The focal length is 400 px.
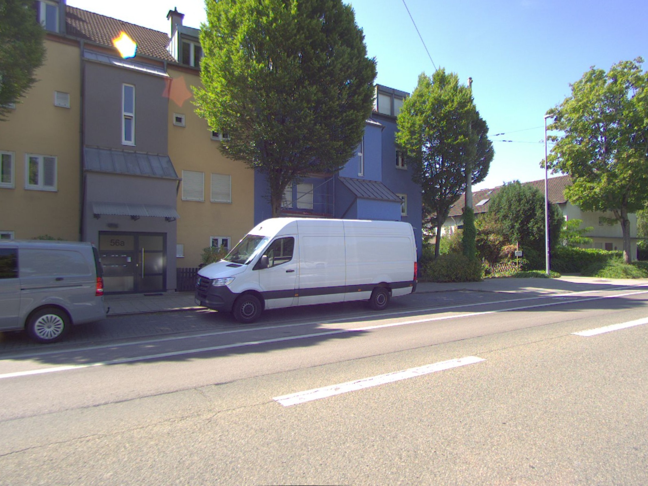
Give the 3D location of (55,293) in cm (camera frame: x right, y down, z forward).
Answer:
(-521, 94, 752)

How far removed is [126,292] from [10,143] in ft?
21.8

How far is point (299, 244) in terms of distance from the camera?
1064 cm

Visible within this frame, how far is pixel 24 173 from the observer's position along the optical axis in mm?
13765

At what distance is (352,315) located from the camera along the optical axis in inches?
410

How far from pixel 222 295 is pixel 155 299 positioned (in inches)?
136

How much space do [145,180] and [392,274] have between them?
8.98m

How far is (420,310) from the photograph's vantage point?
11308mm

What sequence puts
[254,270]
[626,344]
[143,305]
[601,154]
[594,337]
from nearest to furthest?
[626,344] → [594,337] → [254,270] → [143,305] → [601,154]

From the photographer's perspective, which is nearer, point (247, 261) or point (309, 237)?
point (247, 261)

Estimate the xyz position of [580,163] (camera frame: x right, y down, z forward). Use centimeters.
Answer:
(1981, -586, 3165)

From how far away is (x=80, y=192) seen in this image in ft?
48.3

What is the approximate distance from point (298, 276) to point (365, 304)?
112 inches

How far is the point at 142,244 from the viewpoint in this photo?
13.7 m

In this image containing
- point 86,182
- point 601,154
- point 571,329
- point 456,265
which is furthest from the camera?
point 601,154

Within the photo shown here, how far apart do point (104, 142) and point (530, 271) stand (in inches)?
1017

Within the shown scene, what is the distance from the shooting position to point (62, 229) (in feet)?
47.2

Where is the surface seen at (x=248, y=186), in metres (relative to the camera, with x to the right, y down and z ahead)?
(-3.58, -2.54, 18.61)

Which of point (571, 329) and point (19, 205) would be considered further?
point (19, 205)

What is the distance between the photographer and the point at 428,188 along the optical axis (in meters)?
22.3

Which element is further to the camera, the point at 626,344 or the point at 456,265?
the point at 456,265

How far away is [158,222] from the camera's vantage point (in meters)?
13.9

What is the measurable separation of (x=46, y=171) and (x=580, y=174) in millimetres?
33807
